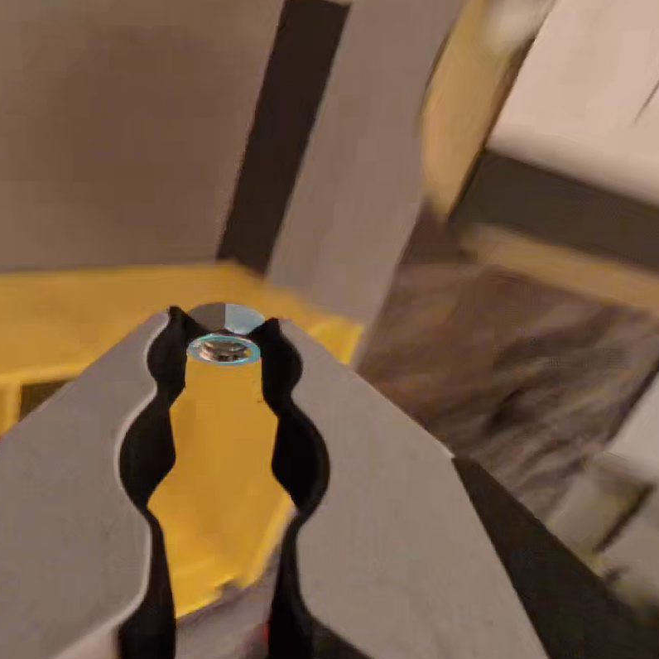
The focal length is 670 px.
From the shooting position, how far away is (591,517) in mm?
4685

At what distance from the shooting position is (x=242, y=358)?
14.6 centimetres

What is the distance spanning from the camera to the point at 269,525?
42.6 cm

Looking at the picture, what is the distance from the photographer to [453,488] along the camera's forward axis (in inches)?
3.60

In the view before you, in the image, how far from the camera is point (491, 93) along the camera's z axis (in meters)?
0.223

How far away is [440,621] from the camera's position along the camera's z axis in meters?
0.072

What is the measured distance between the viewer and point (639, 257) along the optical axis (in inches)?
9.60
